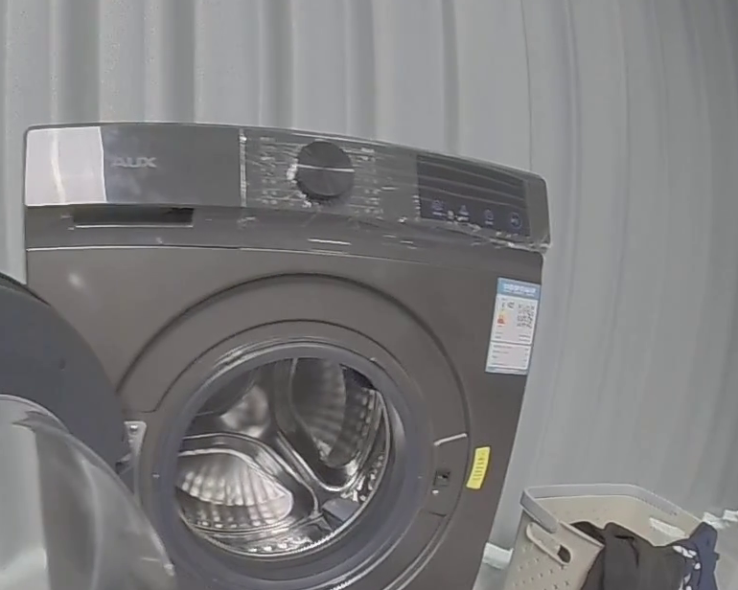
Estimate the distance from the camera to pixel (172, 238). Use a full sentence.

Pixel (172, 238) has a depth from the camera of 47.5 centimetres.

What's the depth to pixel (384, 374)? Use a full sentence.

As far as I can tell, pixel (384, 374) is 58.0 centimetres from the camera.

20 centimetres — is pixel (120, 294) closer than that to the camera?

No

Compute the depth of pixel (575, 546) in camera coordinates. Use a full sentence.

The camera is separated from pixel (575, 546) by 79.7 centimetres.

Can you see whether pixel (27, 303) or pixel (334, 23) is farther from the camera? Use a full sentence.

Between pixel (27, 303) and pixel (334, 23), the one lying at greater depth is pixel (334, 23).

If I'm looking through this camera, how far away is pixel (406, 219)? Use a full sentence.

Pixel (406, 219) lies at roughly 56.5 centimetres from the camera.

From pixel (172, 238), how far is pixel (27, 303)? Use a full sentence.

Taking depth into account, pixel (172, 238) and pixel (27, 303) are 20.4 centimetres apart.

How far is it from pixel (334, 23) over to pixel (120, 294)? Use a full sentence.

The estimated distance from pixel (120, 294) to pixel (334, 23) is 88.3 centimetres.

